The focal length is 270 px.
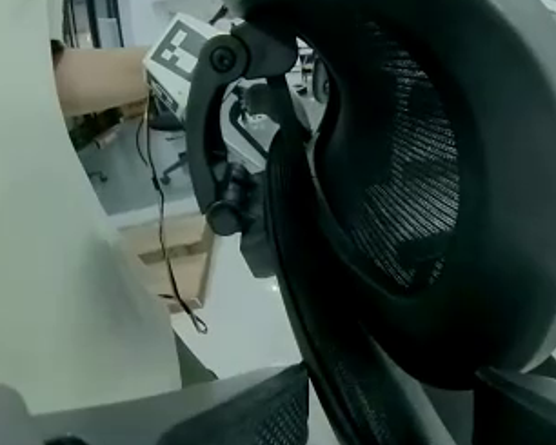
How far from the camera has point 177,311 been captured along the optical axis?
5.024 ft

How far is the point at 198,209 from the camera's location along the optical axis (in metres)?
1.969

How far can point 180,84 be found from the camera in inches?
11.19

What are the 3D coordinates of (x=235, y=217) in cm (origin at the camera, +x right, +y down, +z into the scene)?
(-4.2, -0.5, 28.3)

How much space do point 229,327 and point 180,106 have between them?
1.267 metres

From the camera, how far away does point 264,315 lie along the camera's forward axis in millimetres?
1397

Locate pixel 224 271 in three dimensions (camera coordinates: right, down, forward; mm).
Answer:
(-324, 287, 1714)

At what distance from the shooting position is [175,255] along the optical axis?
177.1cm

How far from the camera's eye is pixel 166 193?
2.235 m

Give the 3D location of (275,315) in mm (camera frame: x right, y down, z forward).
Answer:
(-29, 460, 1383)

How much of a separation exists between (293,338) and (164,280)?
0.834 meters

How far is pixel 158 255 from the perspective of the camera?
1753 millimetres

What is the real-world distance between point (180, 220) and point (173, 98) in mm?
1710

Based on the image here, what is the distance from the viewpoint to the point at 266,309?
142.4 cm

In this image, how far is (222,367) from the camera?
1230 millimetres

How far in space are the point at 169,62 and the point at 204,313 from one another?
140.1cm
